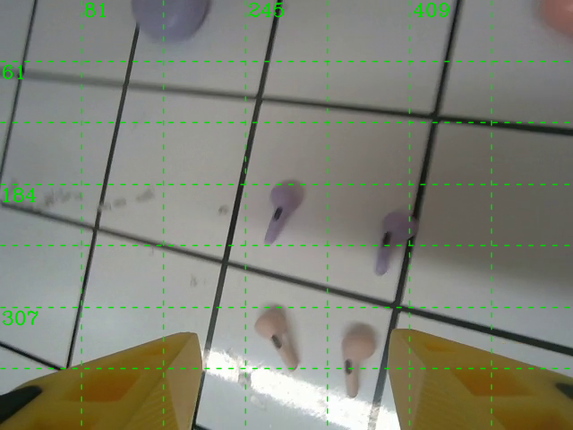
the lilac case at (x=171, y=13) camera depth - 21 centimeters
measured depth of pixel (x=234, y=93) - 22 centimeters
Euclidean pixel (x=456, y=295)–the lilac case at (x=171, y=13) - 23 centimeters
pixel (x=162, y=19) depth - 21 centimeters
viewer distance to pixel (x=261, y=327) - 20 centimeters
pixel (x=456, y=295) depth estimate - 17 centimeters
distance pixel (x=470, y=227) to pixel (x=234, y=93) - 15 centimeters
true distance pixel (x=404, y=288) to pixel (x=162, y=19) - 21 centimeters
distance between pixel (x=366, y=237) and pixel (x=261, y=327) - 8 centimeters
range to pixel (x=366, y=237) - 19 centimeters
